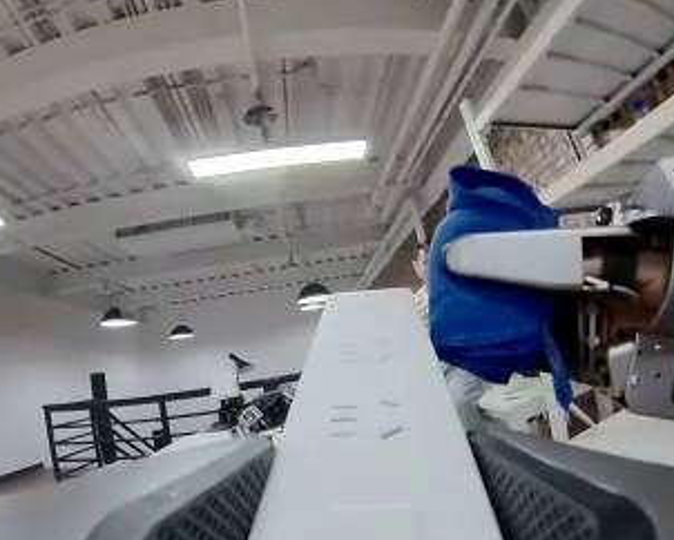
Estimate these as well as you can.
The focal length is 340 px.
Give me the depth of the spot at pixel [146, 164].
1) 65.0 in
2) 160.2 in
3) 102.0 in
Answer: 3
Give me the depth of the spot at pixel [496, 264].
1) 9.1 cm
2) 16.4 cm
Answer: 2
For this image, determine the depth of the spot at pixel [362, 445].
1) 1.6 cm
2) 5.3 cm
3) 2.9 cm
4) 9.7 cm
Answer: 4
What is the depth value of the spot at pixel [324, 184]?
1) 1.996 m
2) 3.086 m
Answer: 2
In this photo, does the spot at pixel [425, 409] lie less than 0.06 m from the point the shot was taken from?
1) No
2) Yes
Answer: 1
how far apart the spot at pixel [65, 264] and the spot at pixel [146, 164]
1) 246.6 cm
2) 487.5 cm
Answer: 1
